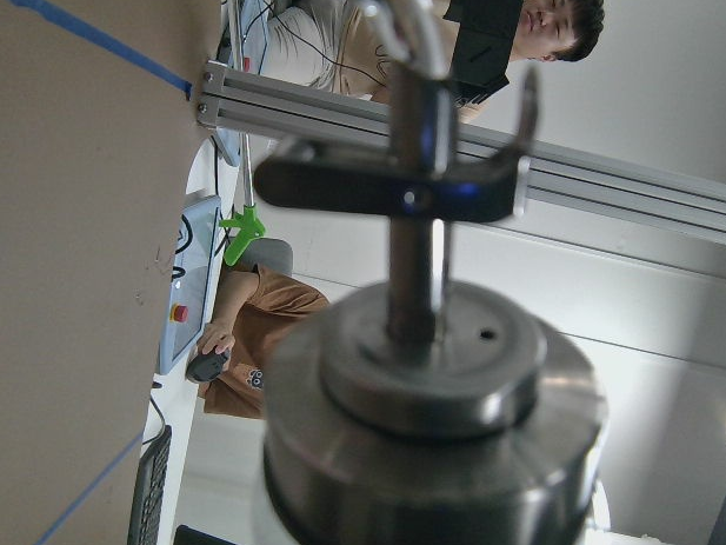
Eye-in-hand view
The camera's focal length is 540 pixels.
[request] Quick one: the surface at (x=278, y=197) nearer the lens than the surface at (x=20, y=343)?
[reply] yes
[request] The surface at (x=218, y=22) closer than the surface at (x=468, y=199)?
[reply] no
[request] What's nearer the camera in this picture, the surface at (x=481, y=301) or the surface at (x=141, y=307)?
[reply] the surface at (x=481, y=301)
